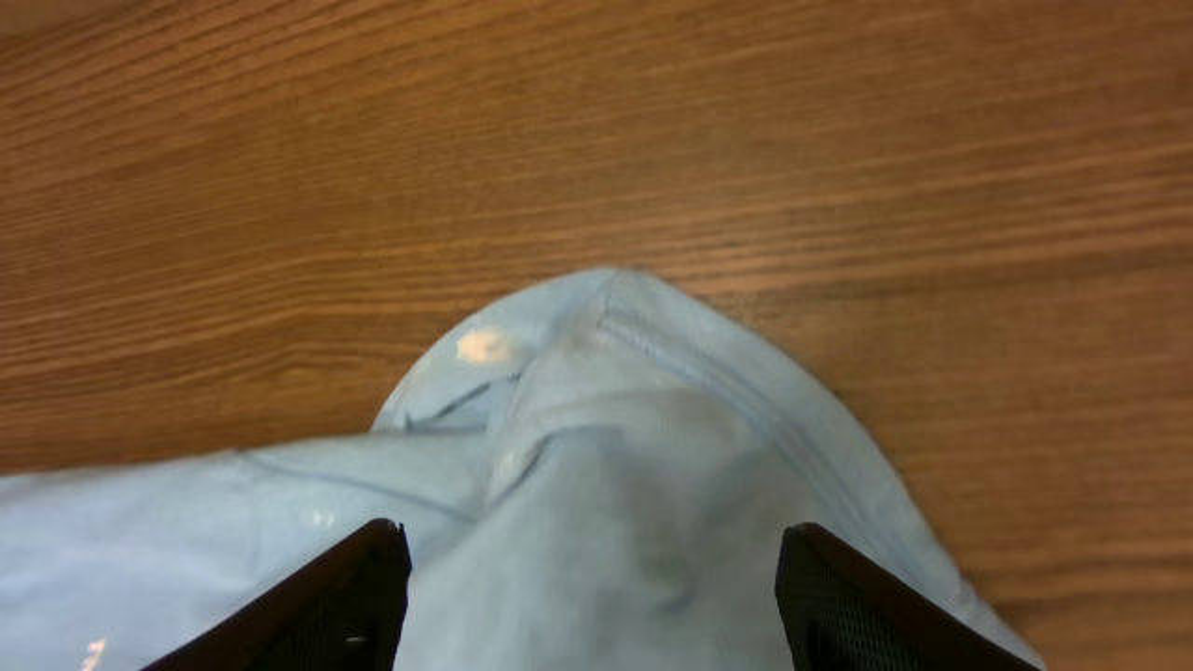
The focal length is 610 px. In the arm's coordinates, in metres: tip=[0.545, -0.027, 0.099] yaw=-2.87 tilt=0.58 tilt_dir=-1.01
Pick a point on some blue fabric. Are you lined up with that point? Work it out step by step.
Blue fabric: at (599, 453)
Where the gripper would land: (645, 486)
Error right in the picture ~ -0.014 m
Error up in the picture ~ 0.009 m
Picture right, in the arm's axes = (cos(yaw), sin(yaw)) = (cos(-2.87), sin(-2.87)) = (-0.963, -0.268)
Picture up, in the arm's axes = (-sin(yaw), cos(yaw)) = (0.268, -0.963)
Move = error right * picture right + error up * picture up = -0.014 * (-0.963, -0.268) + 0.009 * (0.268, -0.963) = (0.016, -0.005) m
New position = tip + move = (0.545, -0.027) + (0.016, -0.005) = (0.561, -0.032) m
Distance to move = sqrt(0.016**2 + (-0.005)**2) = 0.017 m
Lined up (within 0.02 m)? 0.017 < 0.02, so yes
